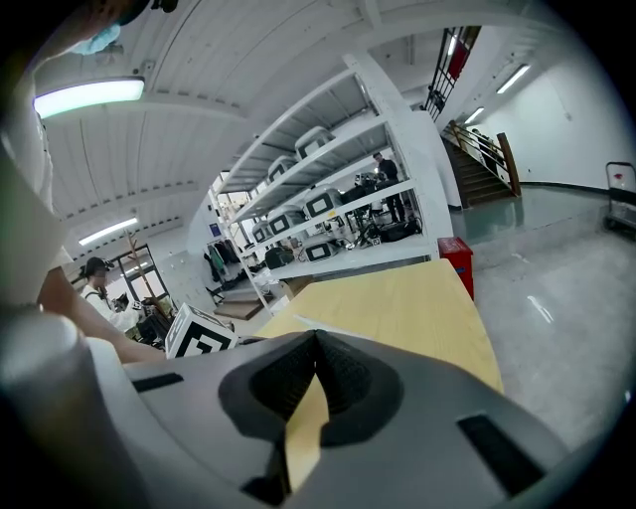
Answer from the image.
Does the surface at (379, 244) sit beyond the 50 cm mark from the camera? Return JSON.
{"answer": true}
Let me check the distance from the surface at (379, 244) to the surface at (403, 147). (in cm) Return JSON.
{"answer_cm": 72.9}
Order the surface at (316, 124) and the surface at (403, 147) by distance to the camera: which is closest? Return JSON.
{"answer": "surface at (403, 147)"}
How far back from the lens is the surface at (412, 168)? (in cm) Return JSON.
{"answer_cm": 67.6}
